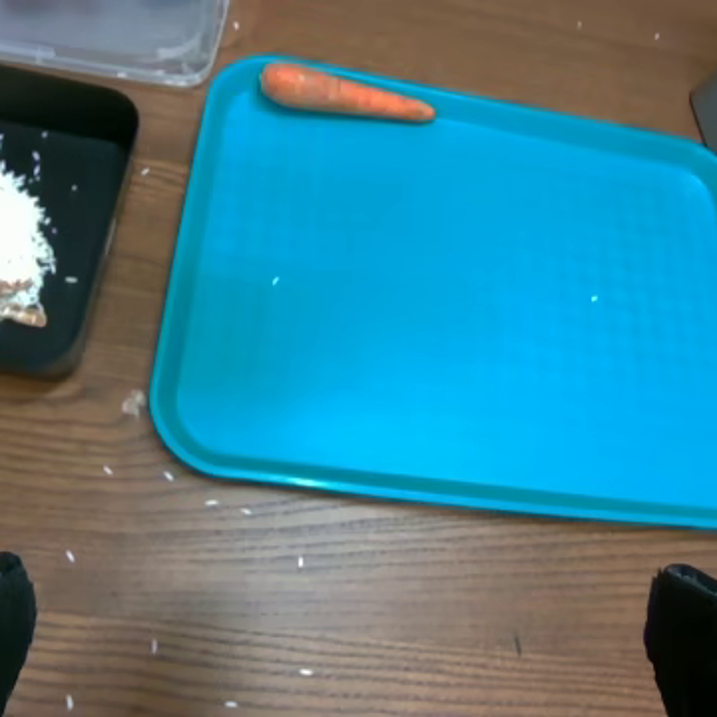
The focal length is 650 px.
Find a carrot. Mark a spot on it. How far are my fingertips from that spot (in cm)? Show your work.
Where the fingertips would meet: pixel (336, 589), depth ≈ 9.5 cm
Carrot: pixel (303, 88), depth ≈ 44.0 cm
Ahead = object depth - fingertip depth = 44.0 - 9.5 = 34.5 cm
Right of the fingertips ≈ -2.6 cm
Down from the fingertips ≈ -21.9 cm
Straight-line distance = √(ahead² + right² + down²) = √(34.5² + (-2.6)² + (-21.9)²) = 40.9 cm
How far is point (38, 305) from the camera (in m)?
0.374
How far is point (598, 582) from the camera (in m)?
0.383
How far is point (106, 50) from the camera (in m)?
0.446
